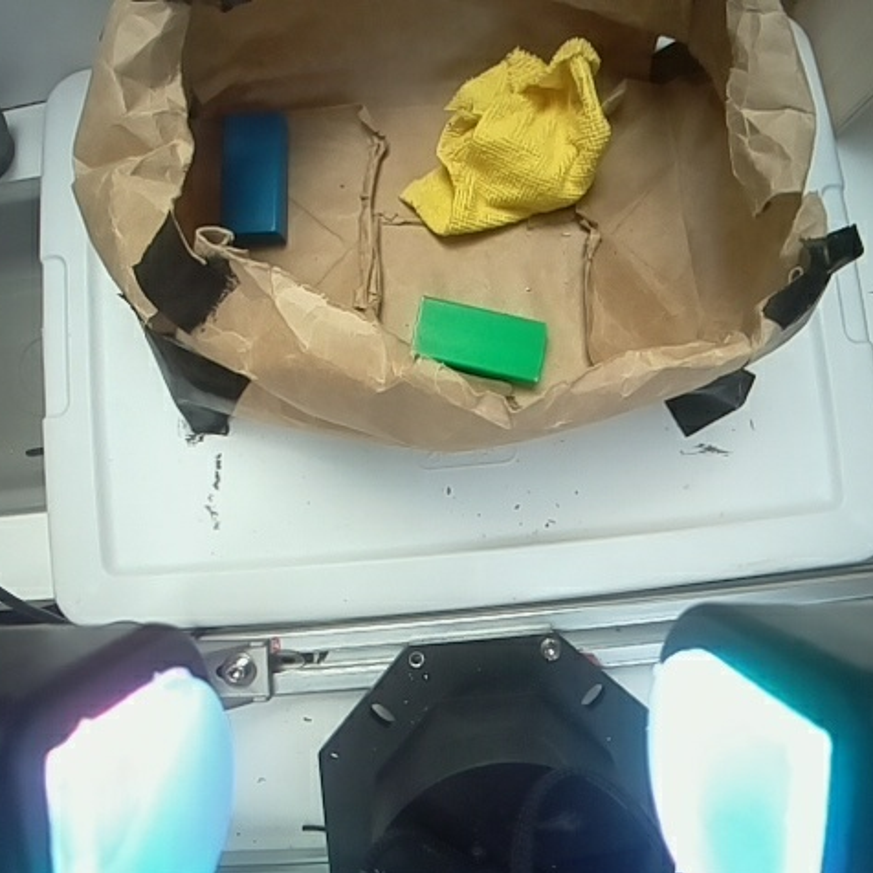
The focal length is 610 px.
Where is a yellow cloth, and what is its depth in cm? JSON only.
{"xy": [525, 136], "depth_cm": 26.3}
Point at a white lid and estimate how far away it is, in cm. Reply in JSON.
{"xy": [459, 523], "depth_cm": 28.3}
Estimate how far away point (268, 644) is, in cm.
27.3
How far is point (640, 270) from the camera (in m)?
0.290
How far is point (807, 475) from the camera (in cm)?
27.9
